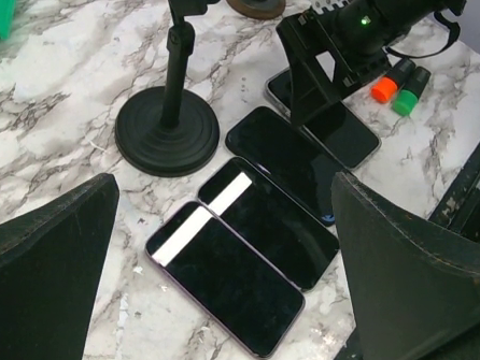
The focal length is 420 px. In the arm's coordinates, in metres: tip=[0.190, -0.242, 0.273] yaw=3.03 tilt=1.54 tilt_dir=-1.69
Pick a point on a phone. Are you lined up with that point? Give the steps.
Phone: at (251, 299)
Going straight down, the gripper lands at: (166, 340)
Gap right in the picture ≈ 0.071 m
Gap up in the picture ≈ 0.035 m
Picture right, in the arm's axes = (cos(yaw), sin(yaw)) = (cos(3.03), sin(3.03)) = (-0.994, 0.111)
Picture up, in the arm's axes = (-sin(yaw), cos(yaw)) = (-0.111, -0.994)
Move = gap right × picture right + gap up × picture up = 0.071 × (-0.994, 0.111) + 0.035 × (-0.111, -0.994) = (-0.074, -0.027) m
Target = tip + move = (0.190, -0.242) + (-0.074, -0.027) = (0.116, -0.269) m
Length of the move = √((-0.074)² + (-0.027)²) = 0.079 m
Lined up (within 0.02 m)? 0.079 ≥ 0.02, so no
